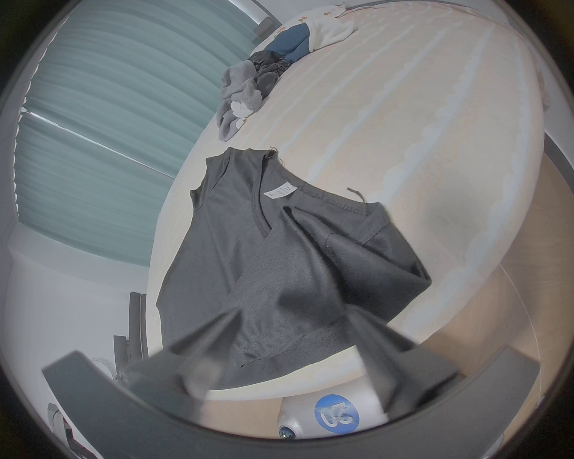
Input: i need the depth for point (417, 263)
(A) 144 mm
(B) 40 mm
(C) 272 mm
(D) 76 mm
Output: D
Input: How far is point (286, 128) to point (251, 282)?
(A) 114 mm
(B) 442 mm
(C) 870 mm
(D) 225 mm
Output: D
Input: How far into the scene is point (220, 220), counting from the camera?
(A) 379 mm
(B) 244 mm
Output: B
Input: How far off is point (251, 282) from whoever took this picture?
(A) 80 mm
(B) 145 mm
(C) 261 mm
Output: B
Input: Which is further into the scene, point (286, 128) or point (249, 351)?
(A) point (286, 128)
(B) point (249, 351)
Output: A
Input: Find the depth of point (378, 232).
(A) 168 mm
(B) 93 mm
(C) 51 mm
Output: B
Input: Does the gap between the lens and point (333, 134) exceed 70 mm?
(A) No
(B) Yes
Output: B
